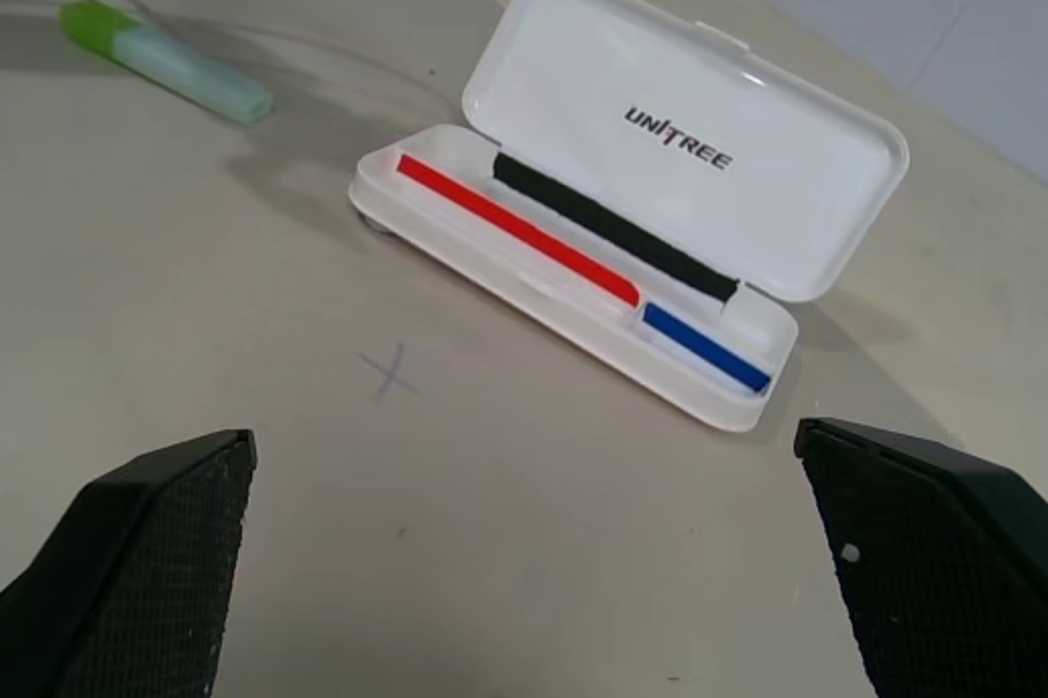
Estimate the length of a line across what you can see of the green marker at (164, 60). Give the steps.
Actual size ≈ 11.5 cm
Edge pixels: (62, 10), (269, 111)
Size in the image = √((269 − 62)² + (111 − 10)²) = 230 px
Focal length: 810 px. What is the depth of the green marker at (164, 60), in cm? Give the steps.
Depth = focal length × actual size ÷ size in the image = 810 × 11.5 ÷ 230 = 40.5 cm
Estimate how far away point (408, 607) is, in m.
0.224
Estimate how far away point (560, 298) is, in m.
0.321
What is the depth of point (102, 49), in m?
0.390
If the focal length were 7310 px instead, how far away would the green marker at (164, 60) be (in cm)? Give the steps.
Depth = focal length × actual size ÷ size in the image = 7310 × 11.5 ÷ 230 = 365.5 cm
